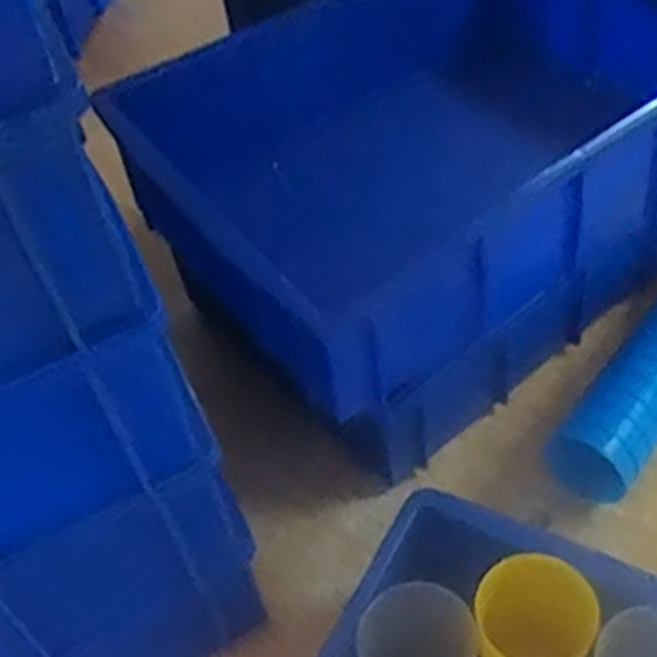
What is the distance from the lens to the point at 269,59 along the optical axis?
721mm

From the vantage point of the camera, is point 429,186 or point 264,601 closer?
point 264,601

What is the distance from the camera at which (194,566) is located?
1.636ft

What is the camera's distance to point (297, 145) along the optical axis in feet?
2.449

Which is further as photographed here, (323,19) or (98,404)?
(323,19)

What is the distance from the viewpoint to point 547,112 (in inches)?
31.98

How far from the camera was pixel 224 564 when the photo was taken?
1.688 ft

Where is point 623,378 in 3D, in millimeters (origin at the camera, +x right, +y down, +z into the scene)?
(210, 36, 645)

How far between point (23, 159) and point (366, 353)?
0.275 metres

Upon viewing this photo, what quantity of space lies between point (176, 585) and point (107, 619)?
0.127 feet

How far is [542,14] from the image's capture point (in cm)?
80.0

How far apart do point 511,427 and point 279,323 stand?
20.4 cm

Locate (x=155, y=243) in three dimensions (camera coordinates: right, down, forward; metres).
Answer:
(-0.133, -0.065, 0.725)

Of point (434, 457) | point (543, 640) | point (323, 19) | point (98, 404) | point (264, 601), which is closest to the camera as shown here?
point (98, 404)

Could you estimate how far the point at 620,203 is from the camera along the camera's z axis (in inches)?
24.83

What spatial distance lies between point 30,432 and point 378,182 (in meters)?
0.449

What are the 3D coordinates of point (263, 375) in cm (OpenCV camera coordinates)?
(-5.6, 4.0, 80.0)

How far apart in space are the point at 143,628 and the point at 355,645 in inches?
4.80

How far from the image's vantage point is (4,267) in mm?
336

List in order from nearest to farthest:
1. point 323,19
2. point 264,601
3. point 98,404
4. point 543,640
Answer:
point 98,404
point 543,640
point 264,601
point 323,19

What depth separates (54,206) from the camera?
12.97 inches

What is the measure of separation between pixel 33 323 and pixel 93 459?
8.0cm

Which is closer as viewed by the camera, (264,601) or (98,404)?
(98,404)
